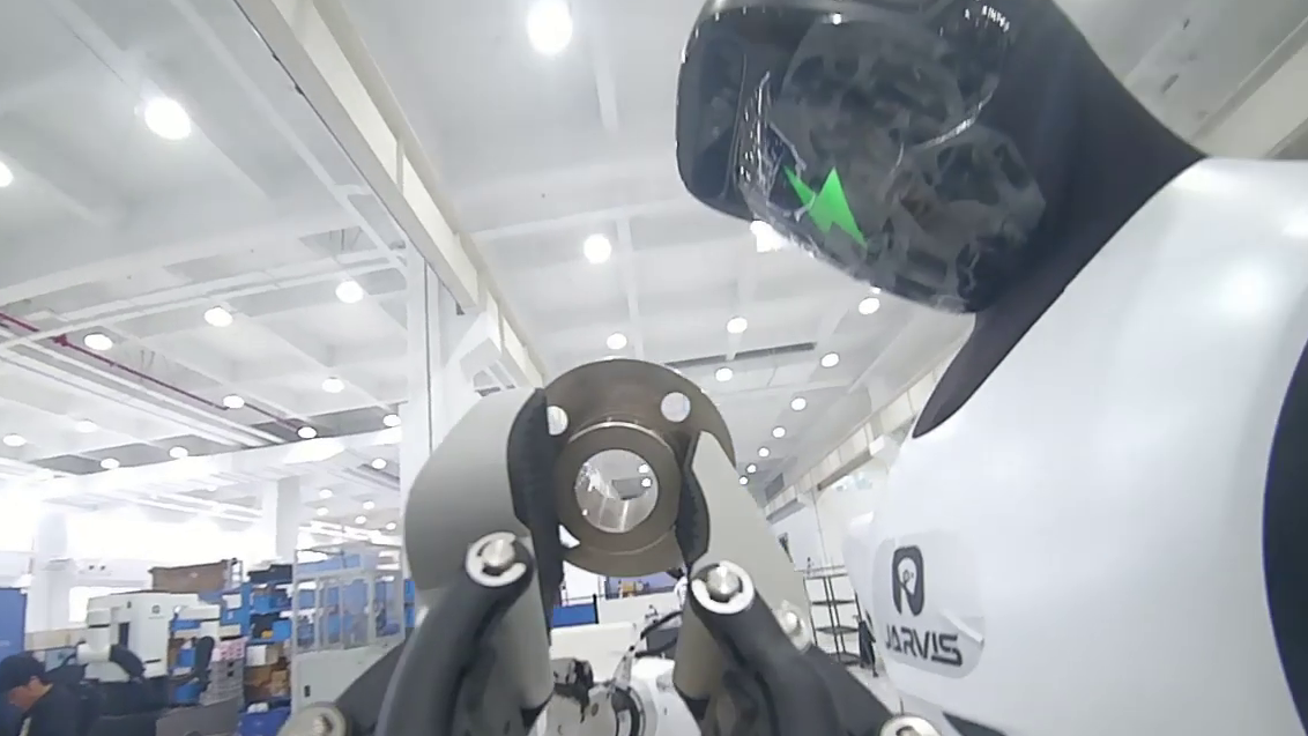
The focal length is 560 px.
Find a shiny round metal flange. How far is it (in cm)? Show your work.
Location: (609, 402)
Edges: (635, 360), (650, 572)
Size in the image = sqrt((650 - 635)^2 + (572 - 360)^2) = 213 px
Real size: about 5.1 cm
Depth = focal length * real size / size in the image = 560 * 5.1 / 213 = 13.4 cm
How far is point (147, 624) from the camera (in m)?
3.760
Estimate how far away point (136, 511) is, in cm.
630.6
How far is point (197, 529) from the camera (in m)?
6.495
